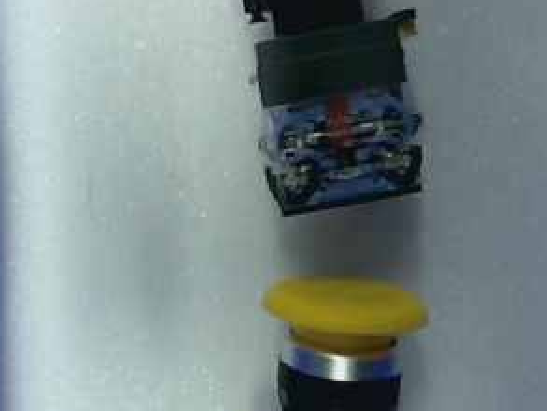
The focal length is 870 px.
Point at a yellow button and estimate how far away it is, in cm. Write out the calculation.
Pixel: (338, 305)
Endpoints: (263, 305), (424, 309)
Span in pixels = sqrt((424 - 263)**2 + (309 - 305)**2) = 161 px
Physical span ~ 3.7 cm
Depth = focal length * physical span / span in pixels = 870 * 3.7 / 161 = 20.0 cm
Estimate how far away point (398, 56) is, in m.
0.189
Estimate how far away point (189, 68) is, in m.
0.221
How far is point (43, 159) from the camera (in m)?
0.223
